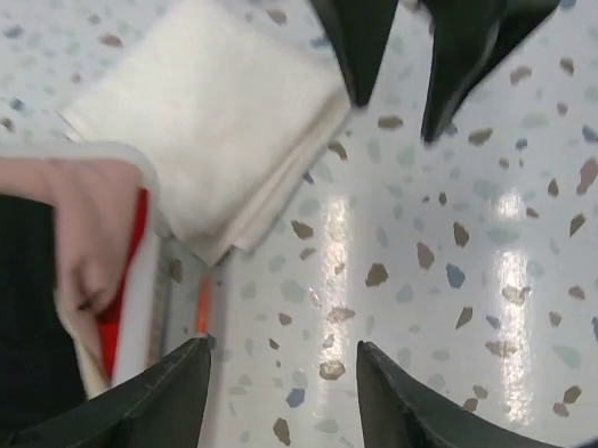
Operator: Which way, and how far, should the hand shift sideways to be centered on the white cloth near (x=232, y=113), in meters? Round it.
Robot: left: 0.05 m
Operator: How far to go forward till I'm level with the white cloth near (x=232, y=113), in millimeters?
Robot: 252 mm
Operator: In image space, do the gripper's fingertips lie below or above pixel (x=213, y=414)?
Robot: above
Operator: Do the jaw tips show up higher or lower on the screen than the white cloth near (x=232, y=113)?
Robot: lower
